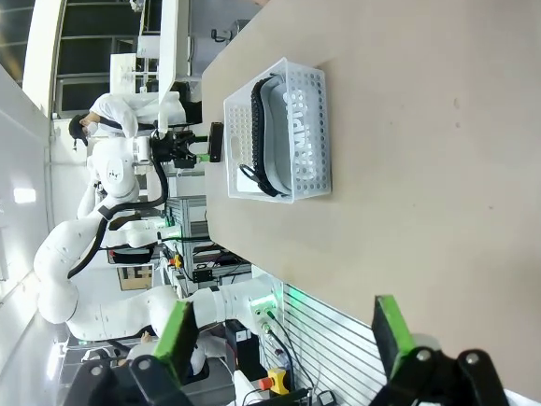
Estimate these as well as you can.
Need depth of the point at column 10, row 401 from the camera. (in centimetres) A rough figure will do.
about 204 centimetres

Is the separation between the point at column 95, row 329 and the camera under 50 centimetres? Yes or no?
no

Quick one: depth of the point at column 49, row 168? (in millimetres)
about 5360 millimetres

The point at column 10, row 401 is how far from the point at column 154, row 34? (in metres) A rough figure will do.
about 5.64 metres

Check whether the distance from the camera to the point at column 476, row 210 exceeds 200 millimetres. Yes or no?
yes

